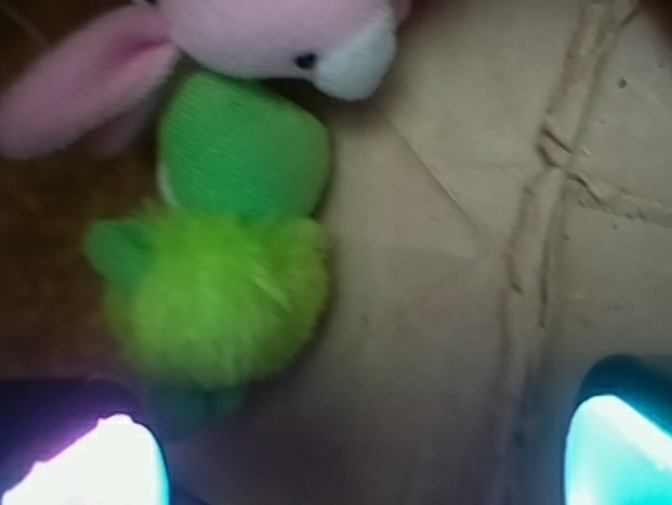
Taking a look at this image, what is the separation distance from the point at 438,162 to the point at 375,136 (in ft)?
0.054

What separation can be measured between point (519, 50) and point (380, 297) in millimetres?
64

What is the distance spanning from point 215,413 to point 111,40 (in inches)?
3.11

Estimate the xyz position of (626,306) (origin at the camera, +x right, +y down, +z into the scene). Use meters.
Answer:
(0.060, 0.011, 0.112)

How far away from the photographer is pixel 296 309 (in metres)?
0.110

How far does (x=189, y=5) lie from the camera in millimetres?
88

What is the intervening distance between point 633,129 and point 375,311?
2.70 inches

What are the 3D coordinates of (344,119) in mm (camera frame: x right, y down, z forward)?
(2, -32, 131)

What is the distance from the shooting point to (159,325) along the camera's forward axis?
0.103 meters

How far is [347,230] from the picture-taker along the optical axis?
13.1 centimetres

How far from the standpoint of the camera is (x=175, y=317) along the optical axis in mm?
102

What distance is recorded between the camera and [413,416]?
126 millimetres

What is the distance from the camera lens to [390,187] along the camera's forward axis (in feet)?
0.419

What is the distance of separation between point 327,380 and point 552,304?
5.5 centimetres

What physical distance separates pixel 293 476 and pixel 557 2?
12.7 cm

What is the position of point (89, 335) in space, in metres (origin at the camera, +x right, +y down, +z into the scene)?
(-0.056, 0.019, 0.124)

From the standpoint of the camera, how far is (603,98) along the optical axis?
112mm

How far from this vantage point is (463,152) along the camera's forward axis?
12.2 cm
